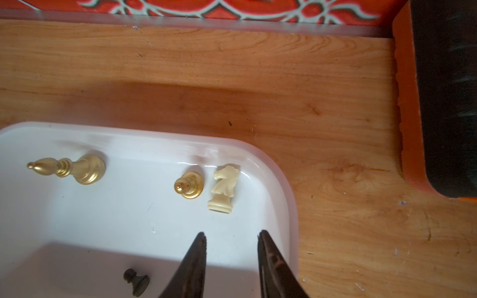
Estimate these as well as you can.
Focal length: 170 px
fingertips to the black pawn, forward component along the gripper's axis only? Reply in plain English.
I'd say 0.024 metres.
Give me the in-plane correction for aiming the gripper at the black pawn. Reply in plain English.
Jog 0.089 metres left and 0.090 metres down.
